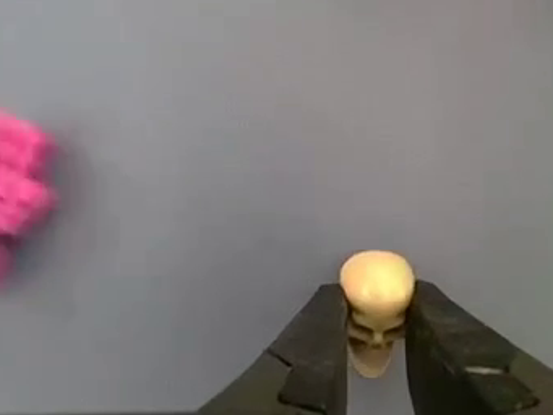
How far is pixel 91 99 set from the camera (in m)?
0.118

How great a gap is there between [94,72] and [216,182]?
1.37 inches

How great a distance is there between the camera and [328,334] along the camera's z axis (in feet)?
0.260

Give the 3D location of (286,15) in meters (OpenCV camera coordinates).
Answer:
(0.002, -0.043, 0.121)

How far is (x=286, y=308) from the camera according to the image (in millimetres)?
118

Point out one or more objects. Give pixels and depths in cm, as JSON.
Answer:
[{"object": "blue counter", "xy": [184, 182], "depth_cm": 11.8}]

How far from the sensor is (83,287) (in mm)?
116

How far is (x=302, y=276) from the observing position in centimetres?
11.9

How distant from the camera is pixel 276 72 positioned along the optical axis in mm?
120

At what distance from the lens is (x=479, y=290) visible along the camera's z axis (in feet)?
0.396

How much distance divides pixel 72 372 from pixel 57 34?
0.072 m

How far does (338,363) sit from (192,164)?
6.2 cm

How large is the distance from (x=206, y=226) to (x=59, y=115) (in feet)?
0.127

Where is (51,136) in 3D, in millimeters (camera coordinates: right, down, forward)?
(-47, -15, 117)

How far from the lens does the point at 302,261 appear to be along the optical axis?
0.390ft
